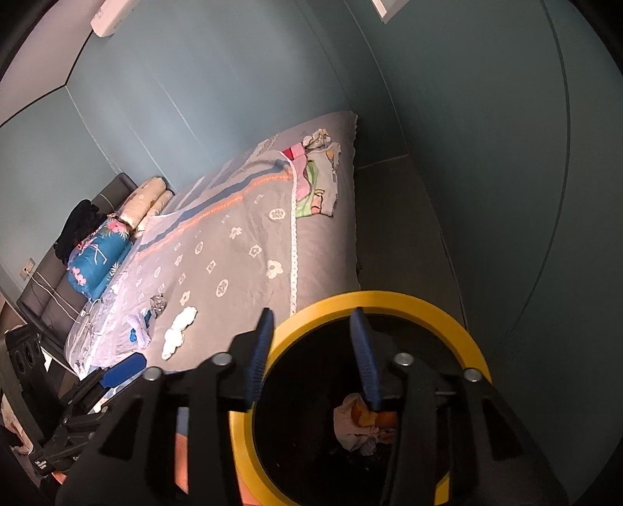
Query: Tell me the distance from the viewpoint to the spot at pixel (372, 106). (Unit: cm)
Result: Around 131.6 cm.
Query: Need depth of the spot at pixel (345, 95) from the camera. (Unit: cm)
Result: Depth: 129.9 cm.
Query: So how far is the spot at pixel (235, 118) from the spot at pixel (283, 157) in cm?
Result: It comes to 104.8 cm.
Query: Depth reading at the spot at pixel (187, 356) in cm?
Result: 41.8 cm, roughly.
Query: At what distance from the camera does the spot at pixel (235, 118) appear in cm?
Result: 149.5 cm from the camera.
